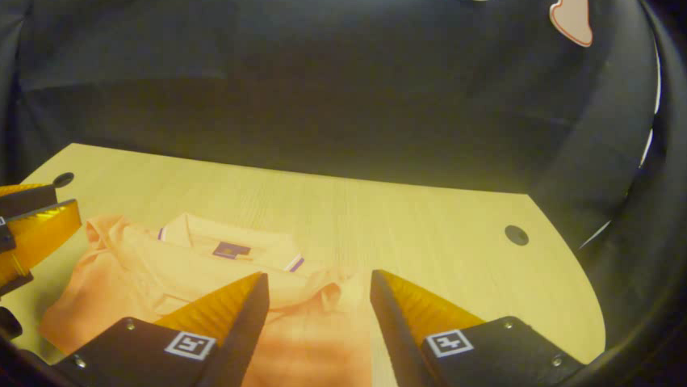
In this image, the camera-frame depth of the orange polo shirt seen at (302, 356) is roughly 169 mm.
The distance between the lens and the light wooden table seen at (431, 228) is 346 mm.
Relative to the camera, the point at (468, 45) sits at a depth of 255 mm.
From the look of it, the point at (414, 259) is 294 mm from the camera.
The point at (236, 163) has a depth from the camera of 392 mm.
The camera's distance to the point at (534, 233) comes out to 358 mm.
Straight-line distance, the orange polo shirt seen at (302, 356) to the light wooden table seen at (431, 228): 253 mm.
